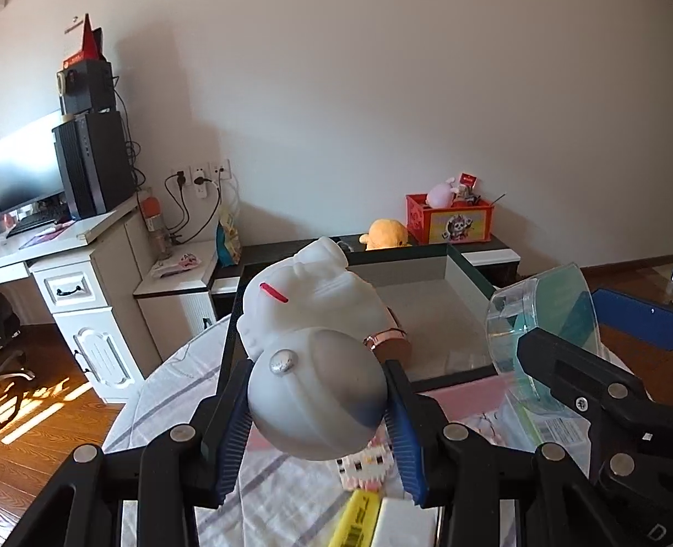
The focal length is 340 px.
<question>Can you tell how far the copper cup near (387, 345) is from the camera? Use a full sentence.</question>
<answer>The z-distance from the camera to the copper cup near (387, 345) is 0.301 metres.</answer>
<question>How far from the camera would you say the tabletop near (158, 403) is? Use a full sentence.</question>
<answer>From the viewpoint of this photo, the tabletop near (158, 403) is 0.287 metres away.</answer>
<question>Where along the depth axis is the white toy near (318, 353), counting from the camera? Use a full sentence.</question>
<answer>The range from the camera to the white toy near (318, 353) is 0.089 metres.</answer>
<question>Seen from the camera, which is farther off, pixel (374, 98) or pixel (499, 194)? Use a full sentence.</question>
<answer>Of pixel (374, 98) and pixel (499, 194), the one farther from the camera is pixel (499, 194).</answer>
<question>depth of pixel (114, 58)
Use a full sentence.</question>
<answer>In camera coordinates, pixel (114, 58) has a depth of 0.992 metres.</answer>
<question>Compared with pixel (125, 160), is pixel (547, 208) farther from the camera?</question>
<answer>Yes</answer>
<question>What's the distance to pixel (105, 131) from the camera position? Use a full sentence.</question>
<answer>In camera coordinates, pixel (105, 131) has a depth of 0.947 metres.</answer>
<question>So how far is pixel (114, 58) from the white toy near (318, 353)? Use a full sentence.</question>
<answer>Pixel (114, 58) and the white toy near (318, 353) sit about 1.605 metres from each other.</answer>
